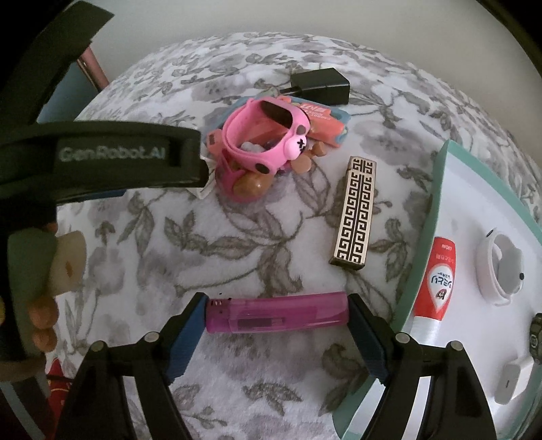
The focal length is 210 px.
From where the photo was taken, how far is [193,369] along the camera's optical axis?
0.115 m

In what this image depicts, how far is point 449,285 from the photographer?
93mm

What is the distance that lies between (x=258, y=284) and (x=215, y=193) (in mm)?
78

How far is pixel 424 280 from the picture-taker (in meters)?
0.101

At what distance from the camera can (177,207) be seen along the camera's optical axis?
0.513ft

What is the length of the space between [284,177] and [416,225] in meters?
0.109

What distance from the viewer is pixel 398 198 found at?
14.0 centimetres

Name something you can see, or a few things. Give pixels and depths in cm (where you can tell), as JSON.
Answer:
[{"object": "red toothpaste tube", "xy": [439, 281], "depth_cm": 9.5}, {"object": "pink watch band", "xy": [268, 135]}, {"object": "teal-rimmed white tray", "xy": [437, 190], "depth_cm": 11.4}, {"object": "white watch", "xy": [501, 267]}, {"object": "black charger", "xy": [322, 85], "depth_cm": 15.6}, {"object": "purple lighter", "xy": [276, 316], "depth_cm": 10.4}]

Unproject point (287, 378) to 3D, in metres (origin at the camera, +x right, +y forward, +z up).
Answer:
(0.008, 0.109, -0.087)

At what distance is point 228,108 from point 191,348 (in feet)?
0.736

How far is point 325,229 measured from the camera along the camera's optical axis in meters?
0.138

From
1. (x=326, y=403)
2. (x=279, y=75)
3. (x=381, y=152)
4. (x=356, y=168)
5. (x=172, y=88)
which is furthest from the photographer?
(x=172, y=88)

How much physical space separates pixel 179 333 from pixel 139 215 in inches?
5.27

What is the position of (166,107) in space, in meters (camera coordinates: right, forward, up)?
(-0.144, 0.209, 0.174)

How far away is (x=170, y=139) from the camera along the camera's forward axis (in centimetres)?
5.8

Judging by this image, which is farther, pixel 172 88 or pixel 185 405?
pixel 172 88

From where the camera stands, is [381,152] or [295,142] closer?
[295,142]

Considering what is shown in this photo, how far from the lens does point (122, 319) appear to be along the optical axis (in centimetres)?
13.0
